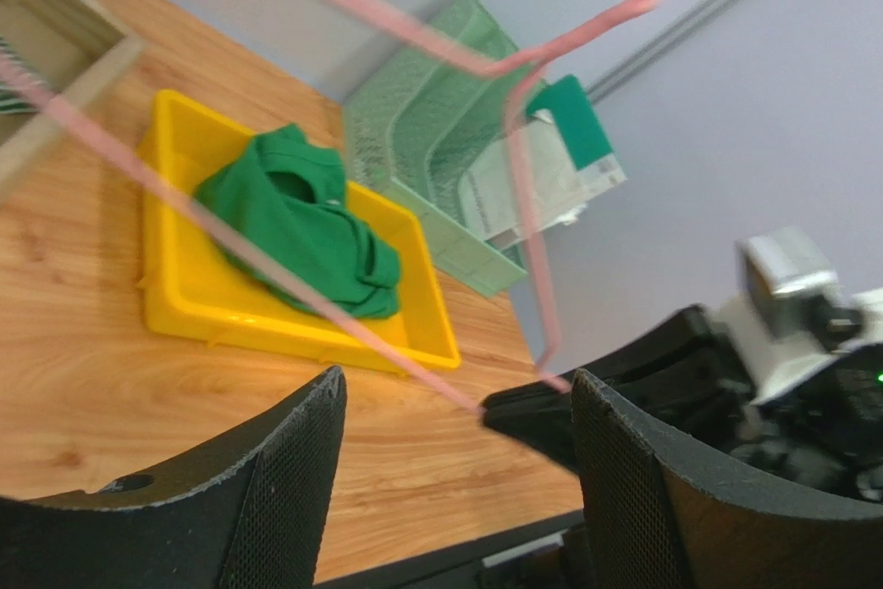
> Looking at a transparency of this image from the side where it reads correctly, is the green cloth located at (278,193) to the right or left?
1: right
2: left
2
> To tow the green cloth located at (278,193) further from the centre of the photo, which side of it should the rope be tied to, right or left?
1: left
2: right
1
